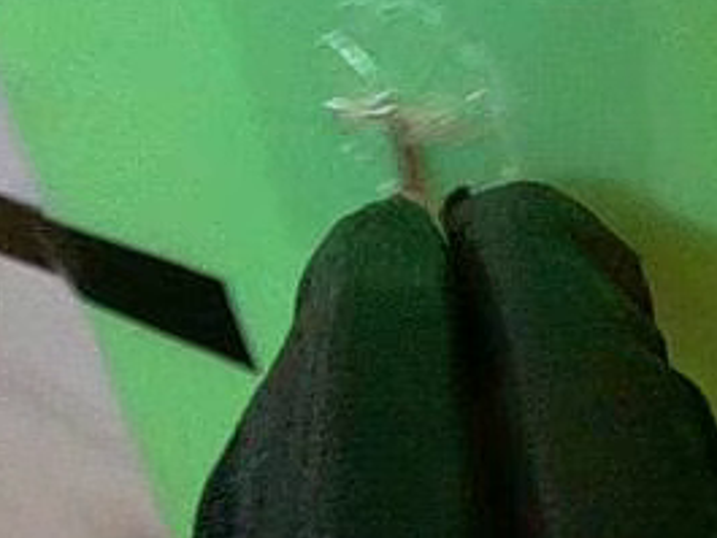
[INFO] the spot at pixel (707,174) compared to the spot at pixel (4,406), nearer: the spot at pixel (707,174)
[INFO] lens-to-spot at pixel (155,244) distance: 17.3 centimetres
[INFO] nearest pick (the spot at pixel (31,20), the spot at pixel (423,341)): the spot at pixel (423,341)
[INFO] the spot at pixel (163,382) depth (from camera): 19.8 centimetres
[INFO] the spot at pixel (217,504) camera distance: 7.1 centimetres
